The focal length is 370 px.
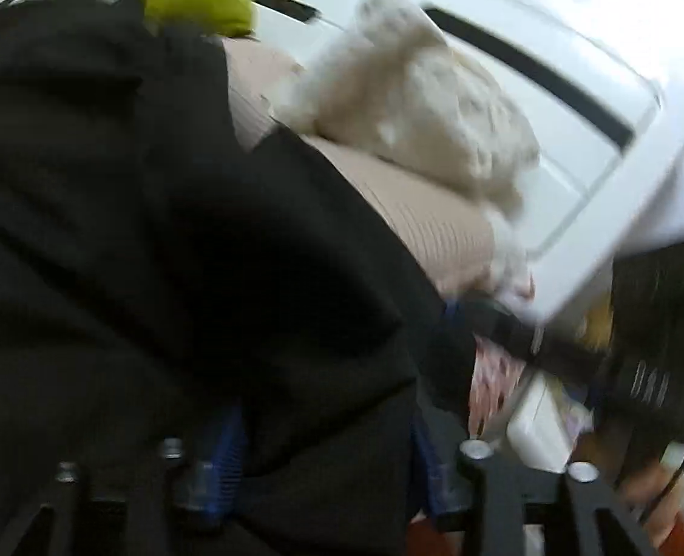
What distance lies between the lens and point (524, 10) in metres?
0.57

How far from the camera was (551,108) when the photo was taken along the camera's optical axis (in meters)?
0.56

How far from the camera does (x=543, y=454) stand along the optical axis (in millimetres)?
312

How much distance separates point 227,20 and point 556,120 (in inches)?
27.19

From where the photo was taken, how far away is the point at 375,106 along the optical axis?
0.42 meters

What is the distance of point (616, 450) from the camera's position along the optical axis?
5.10 inches

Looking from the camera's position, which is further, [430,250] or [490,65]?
[490,65]

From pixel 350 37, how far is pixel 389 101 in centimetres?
9.5

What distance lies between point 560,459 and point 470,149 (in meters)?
0.37

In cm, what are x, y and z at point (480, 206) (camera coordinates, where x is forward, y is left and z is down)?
(46.0, -18.3, -9.4)

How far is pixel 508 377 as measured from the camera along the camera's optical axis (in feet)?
1.28

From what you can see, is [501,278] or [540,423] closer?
[540,423]

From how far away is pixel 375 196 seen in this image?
0.33 metres

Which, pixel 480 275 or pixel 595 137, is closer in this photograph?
pixel 480 275

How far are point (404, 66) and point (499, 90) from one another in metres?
0.23

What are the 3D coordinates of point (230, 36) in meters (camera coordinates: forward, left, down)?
(0.655, 0.234, -0.524)

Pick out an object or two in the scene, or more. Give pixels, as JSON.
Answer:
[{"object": "black garment", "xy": [117, 212]}]

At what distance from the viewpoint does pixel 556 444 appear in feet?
1.12
